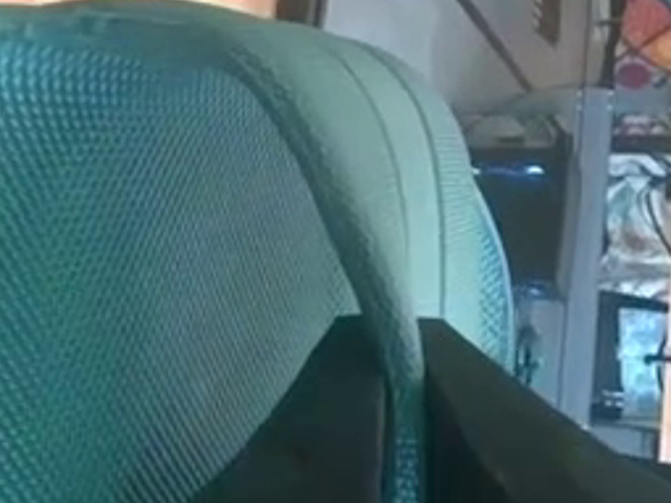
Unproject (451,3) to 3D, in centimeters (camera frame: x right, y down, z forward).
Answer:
(42.7, -92.2, 319.7)

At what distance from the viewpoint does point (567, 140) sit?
10.344 feet

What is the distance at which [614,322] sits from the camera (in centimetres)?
314.3

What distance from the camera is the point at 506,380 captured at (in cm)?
8.7

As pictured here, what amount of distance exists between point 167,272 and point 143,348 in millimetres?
11

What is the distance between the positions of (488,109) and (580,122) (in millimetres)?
422

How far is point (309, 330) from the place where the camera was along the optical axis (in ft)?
0.423

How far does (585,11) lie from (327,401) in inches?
195.62

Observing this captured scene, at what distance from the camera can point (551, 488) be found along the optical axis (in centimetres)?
6.6

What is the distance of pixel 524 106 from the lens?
3379 millimetres

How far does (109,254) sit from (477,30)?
351.1cm

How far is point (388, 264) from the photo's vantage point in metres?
0.095

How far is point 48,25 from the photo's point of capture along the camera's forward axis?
10.8cm

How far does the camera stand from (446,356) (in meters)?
0.092

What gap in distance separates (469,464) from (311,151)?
1.53 inches

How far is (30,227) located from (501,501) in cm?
7.0

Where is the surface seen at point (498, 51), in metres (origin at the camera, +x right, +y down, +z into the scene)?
(0.700, -0.866, 3.727)

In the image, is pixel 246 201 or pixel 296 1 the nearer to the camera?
pixel 246 201

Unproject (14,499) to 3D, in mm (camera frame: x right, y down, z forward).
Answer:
(-41, 31, 108)
